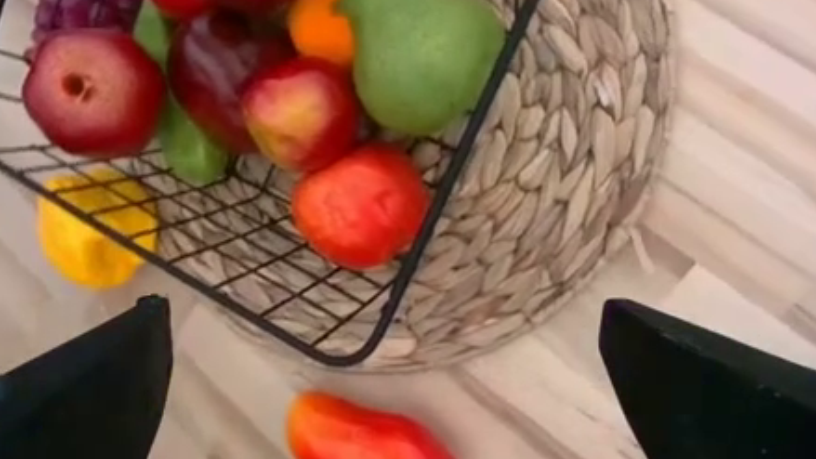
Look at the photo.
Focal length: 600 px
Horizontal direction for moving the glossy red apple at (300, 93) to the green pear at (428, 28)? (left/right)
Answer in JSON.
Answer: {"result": "right"}
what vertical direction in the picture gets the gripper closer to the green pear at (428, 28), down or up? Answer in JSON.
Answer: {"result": "up"}
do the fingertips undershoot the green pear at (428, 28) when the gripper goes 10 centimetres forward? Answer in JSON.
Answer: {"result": true}
